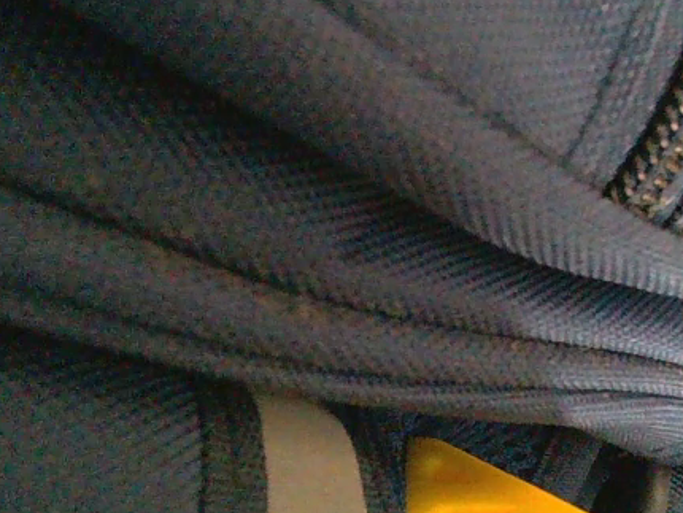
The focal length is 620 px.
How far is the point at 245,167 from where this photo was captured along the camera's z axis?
0.188 ft

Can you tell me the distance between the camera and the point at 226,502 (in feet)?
0.168

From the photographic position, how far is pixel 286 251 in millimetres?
61

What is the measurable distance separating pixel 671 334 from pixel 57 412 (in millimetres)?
80

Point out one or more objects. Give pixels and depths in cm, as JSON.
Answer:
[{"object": "grey reflective strip", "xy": [305, 499], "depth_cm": 5.3}]

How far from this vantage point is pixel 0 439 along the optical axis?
0.155 feet

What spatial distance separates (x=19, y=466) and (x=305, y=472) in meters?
0.023

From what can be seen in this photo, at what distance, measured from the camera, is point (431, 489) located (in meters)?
0.074

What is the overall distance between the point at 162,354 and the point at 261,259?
1.2cm

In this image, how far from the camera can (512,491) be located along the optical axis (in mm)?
73

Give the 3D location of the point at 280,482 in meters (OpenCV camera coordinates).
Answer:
(-0.005, 0.019, 0.054)

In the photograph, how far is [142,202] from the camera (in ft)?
0.176

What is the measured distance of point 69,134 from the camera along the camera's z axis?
0.166 ft

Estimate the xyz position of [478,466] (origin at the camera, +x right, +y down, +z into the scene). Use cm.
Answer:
(1.8, 2.8, 8.1)
